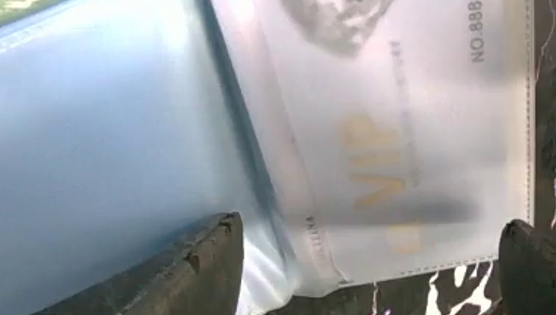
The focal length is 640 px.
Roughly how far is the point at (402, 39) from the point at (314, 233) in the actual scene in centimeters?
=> 5.1 cm
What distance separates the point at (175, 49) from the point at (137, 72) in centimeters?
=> 0.8 cm
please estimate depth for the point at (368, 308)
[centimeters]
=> 19.7 cm
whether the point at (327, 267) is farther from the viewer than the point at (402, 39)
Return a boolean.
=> true
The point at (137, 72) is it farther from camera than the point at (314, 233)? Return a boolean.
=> false
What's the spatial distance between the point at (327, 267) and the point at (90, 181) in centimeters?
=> 6.1 cm
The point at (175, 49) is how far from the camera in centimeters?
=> 12.0 cm
